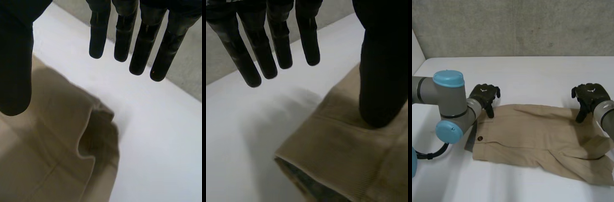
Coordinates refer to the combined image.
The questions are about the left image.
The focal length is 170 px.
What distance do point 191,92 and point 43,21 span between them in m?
0.563

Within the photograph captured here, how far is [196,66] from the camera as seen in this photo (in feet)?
1.818

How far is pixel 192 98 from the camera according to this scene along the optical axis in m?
0.574

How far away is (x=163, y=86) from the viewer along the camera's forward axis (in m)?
0.535

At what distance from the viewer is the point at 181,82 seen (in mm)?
589

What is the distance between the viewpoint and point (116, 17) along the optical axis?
59.8 cm

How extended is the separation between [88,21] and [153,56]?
283mm

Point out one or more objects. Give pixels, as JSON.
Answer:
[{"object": "tan cloth", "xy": [27, 160]}, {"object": "table", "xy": [165, 143]}]

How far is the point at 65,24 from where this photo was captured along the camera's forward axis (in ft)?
1.922

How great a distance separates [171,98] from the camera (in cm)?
50.2

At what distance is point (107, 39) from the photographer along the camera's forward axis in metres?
0.627

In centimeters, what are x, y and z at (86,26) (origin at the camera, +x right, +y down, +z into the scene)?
(-5.6, -29.0, 63.8)

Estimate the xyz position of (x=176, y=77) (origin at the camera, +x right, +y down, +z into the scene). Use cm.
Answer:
(26.7, -8.3, 59.0)
